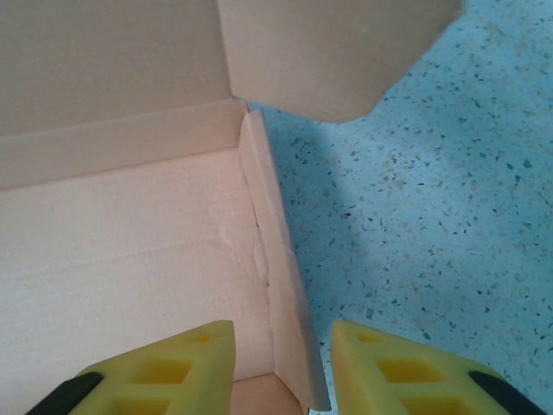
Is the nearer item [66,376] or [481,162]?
[66,376]

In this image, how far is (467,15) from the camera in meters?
0.166

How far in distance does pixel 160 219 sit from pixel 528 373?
179 millimetres

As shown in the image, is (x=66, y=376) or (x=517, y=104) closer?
(x=66, y=376)

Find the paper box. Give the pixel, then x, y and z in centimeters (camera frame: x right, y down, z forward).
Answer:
[130, 260], at (-6.2, 2.1, 14.2)

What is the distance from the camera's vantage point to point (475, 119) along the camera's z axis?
162 mm

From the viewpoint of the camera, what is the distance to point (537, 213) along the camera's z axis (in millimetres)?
160

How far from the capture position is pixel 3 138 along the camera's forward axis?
106 mm

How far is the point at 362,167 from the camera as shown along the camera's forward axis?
15.6cm

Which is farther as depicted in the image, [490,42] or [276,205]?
[490,42]

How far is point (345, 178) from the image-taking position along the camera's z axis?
0.507 feet

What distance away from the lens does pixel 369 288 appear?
151 millimetres

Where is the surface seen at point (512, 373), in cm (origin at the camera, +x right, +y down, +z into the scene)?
(10.7, 7.4, 15.2)

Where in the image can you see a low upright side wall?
[285, 328]

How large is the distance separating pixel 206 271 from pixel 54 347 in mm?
68

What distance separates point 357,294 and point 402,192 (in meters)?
0.051

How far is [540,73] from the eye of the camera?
6.58 inches

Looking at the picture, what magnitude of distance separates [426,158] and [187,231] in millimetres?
114

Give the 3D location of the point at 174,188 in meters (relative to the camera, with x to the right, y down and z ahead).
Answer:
(-0.044, -0.010, 0.146)
